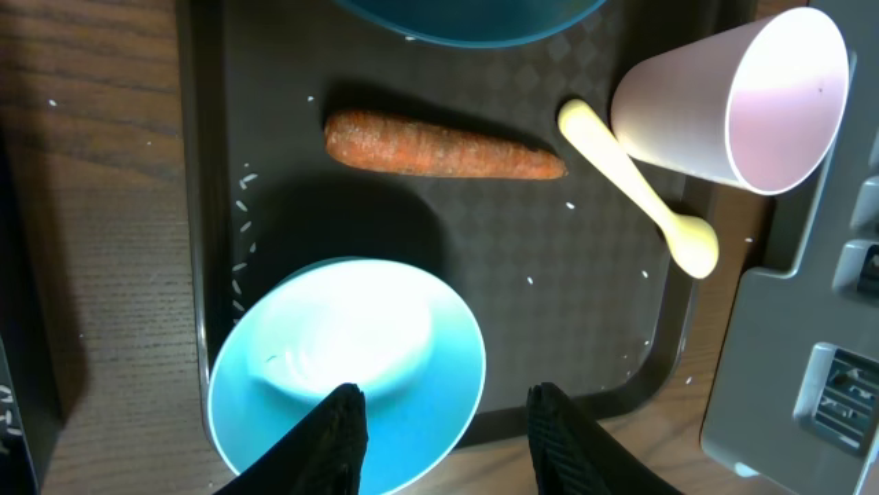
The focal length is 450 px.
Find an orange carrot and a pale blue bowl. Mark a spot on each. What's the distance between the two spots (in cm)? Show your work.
Orange carrot: at (440, 147), depth: about 20.3 cm
Pale blue bowl: at (350, 363), depth: about 23.8 cm
Difference across the image: about 11.7 cm
Depth difference = 23.8 - 20.3 = 3.5 cm
Total distance = sqrt(difference across the image^2 + depth difference^2) = sqrt(11.7^2 + 3.5^2) = 12.2 cm
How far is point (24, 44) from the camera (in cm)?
16.4
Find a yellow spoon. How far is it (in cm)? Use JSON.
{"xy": [646, 186], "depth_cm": 26.9}
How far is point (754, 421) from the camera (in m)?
0.332
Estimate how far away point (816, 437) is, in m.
0.296
